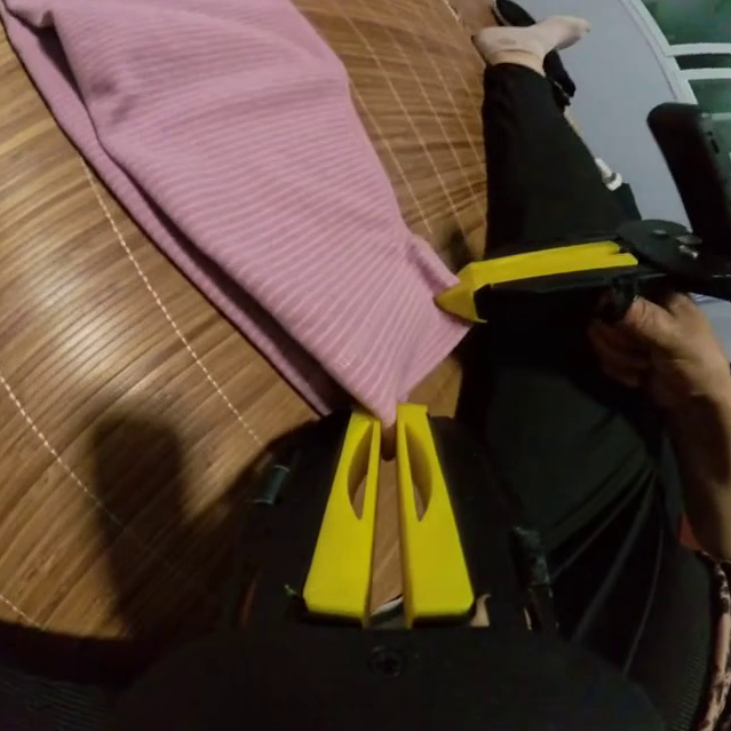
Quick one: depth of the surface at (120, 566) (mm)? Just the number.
96
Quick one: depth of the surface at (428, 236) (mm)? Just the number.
245
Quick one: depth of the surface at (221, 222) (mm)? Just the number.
127
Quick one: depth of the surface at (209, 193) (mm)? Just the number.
124
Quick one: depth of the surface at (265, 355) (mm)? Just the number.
150
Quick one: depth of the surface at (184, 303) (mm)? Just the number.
130
